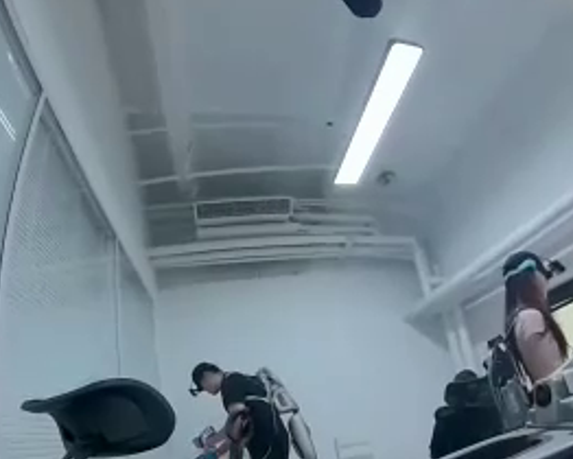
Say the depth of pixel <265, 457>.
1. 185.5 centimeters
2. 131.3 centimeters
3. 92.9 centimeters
1. 185.5 centimeters
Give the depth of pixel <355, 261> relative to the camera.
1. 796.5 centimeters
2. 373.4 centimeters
2. 373.4 centimeters
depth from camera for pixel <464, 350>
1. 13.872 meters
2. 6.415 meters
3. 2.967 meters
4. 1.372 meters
3. 2.967 meters
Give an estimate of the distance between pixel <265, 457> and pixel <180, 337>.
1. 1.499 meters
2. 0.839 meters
1. 1.499 meters
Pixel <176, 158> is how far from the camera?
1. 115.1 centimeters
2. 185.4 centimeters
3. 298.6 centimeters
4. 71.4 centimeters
3. 298.6 centimeters
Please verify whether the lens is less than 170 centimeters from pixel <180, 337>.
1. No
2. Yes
1. No
